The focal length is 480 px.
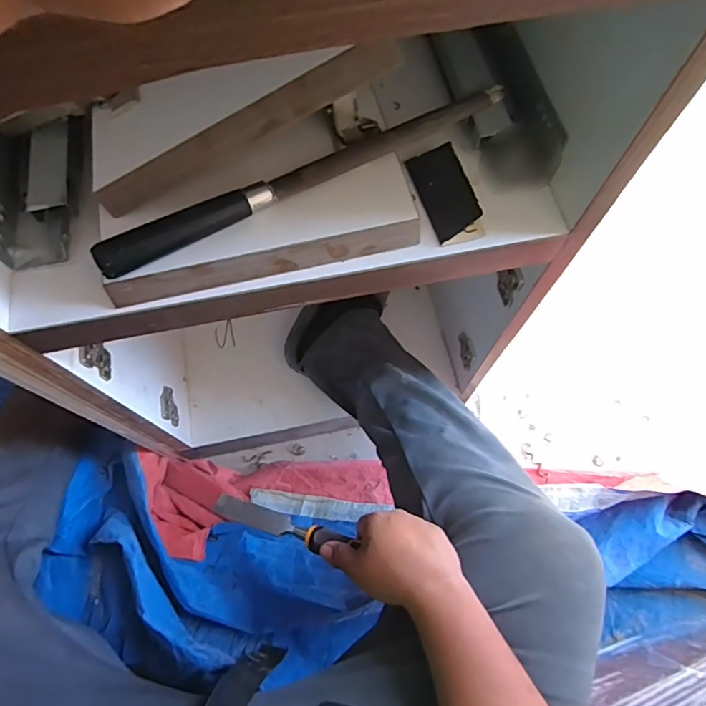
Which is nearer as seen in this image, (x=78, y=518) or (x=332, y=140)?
(x=332, y=140)

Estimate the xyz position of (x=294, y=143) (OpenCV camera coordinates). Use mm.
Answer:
(-46, -163, 376)

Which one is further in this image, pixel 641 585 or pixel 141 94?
pixel 641 585

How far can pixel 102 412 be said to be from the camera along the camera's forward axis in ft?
1.746

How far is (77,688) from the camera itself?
404mm

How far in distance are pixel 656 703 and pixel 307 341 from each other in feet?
1.788

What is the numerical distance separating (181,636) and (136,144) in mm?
558

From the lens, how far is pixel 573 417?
817 millimetres

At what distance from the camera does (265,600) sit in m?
0.662

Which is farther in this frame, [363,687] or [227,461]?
[227,461]

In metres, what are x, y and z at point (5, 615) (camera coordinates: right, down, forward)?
(-0.318, 0.240, 0.441)

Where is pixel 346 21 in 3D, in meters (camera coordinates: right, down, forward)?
(-0.003, -0.130, 0.189)

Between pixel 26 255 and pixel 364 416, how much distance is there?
1.311 feet

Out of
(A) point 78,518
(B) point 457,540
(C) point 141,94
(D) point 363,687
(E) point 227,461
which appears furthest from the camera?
(E) point 227,461

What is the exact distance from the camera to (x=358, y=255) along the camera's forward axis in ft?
1.190

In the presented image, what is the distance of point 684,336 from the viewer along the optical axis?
0.962m

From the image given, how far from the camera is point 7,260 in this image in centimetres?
35.8

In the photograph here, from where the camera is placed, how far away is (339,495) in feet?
2.476

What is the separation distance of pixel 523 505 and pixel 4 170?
530mm

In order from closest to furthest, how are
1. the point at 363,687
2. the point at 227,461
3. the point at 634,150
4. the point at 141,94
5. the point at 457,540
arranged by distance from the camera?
the point at 634,150
the point at 141,94
the point at 363,687
the point at 457,540
the point at 227,461

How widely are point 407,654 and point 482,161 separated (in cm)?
41.7

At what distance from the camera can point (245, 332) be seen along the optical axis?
792 mm

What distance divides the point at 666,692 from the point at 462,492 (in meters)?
0.242
